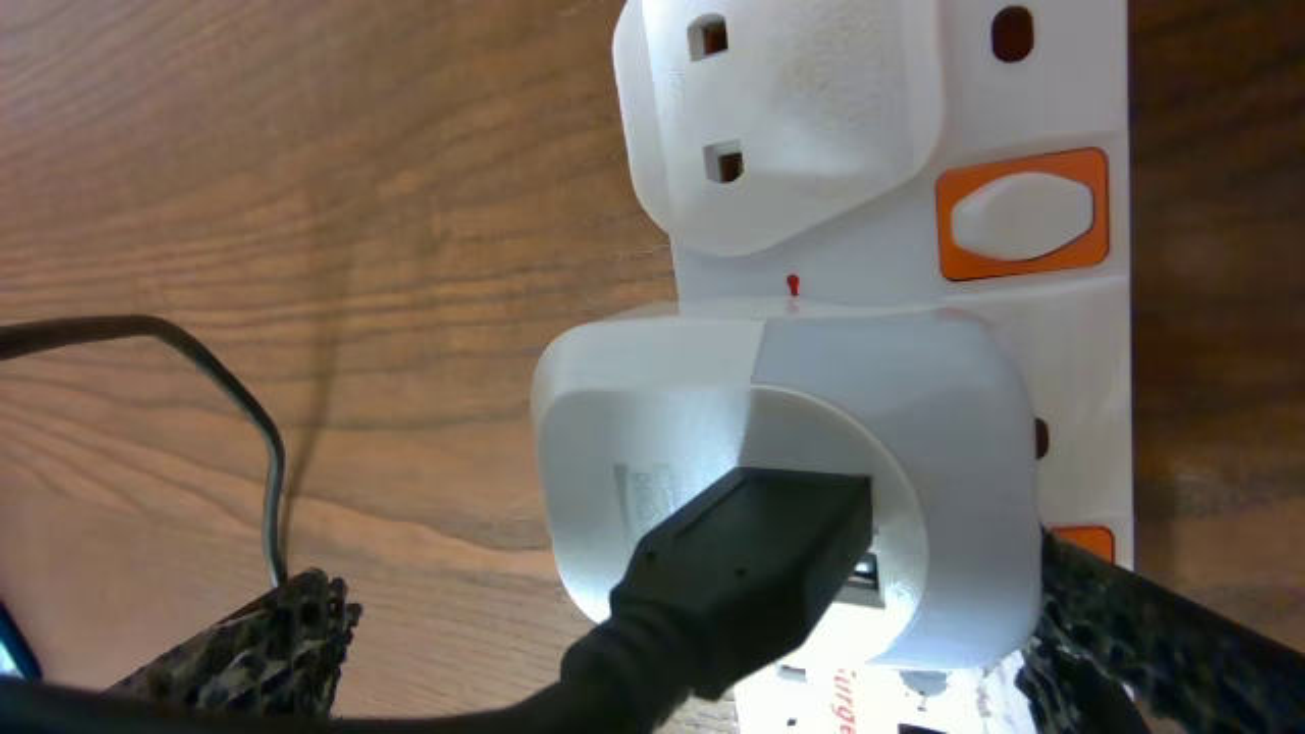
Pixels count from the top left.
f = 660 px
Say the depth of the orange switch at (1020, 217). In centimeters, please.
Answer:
Approximately 8.9 centimeters.
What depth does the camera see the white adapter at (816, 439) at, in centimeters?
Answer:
Approximately 7.2 centimeters.
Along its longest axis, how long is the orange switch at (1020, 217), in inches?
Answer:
Approximately 0.8 inches.
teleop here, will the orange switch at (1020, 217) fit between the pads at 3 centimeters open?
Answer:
Yes.
